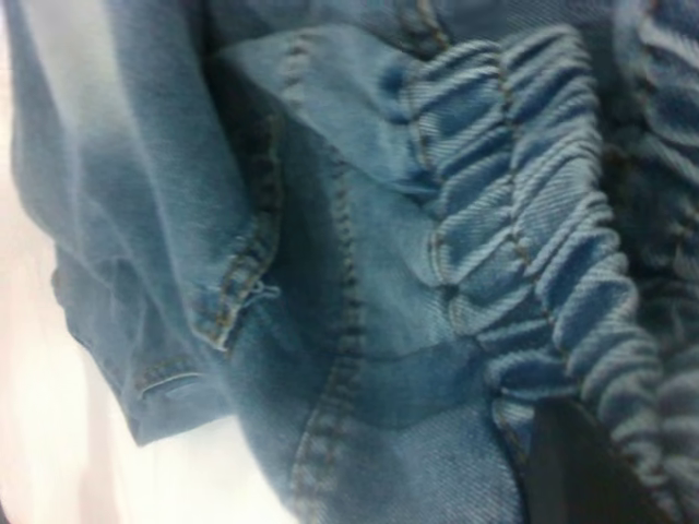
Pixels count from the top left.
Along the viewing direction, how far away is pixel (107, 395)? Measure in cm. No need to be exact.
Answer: 49 cm
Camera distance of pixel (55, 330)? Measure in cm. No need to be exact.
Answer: 55 cm
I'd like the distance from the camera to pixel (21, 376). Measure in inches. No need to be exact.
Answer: 26 in
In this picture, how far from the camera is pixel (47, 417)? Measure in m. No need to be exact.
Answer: 0.62 m
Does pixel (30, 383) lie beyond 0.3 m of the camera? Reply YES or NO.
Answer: YES
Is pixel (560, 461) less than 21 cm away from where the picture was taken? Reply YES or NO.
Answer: YES
